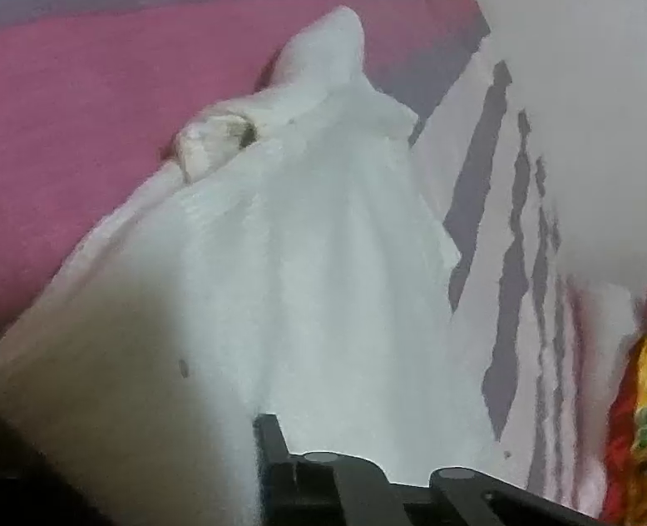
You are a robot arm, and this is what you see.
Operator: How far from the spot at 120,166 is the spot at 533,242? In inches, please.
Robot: 30.4in
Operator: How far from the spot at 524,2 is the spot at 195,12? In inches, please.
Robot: 44.6in
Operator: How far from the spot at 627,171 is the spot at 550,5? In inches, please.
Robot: 14.9in
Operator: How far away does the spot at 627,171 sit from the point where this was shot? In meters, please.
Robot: 1.210m
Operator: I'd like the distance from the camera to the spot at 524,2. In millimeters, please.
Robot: 1125mm
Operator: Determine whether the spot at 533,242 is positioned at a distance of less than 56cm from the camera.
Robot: no
